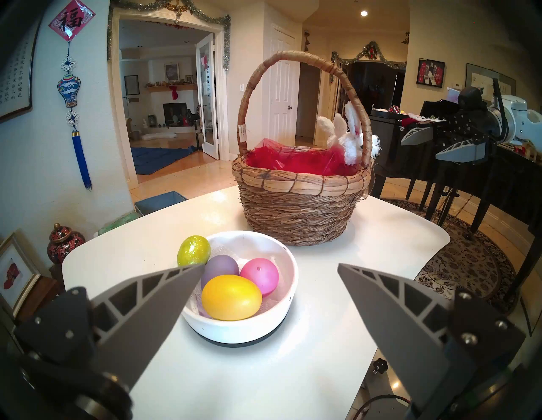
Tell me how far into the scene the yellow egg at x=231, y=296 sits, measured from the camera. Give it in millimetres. 169
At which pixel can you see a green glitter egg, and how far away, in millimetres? x=193, y=250, 213mm
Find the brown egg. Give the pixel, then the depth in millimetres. not in the image
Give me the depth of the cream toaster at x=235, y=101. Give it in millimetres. not in the image
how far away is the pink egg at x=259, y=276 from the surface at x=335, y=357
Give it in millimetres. 111
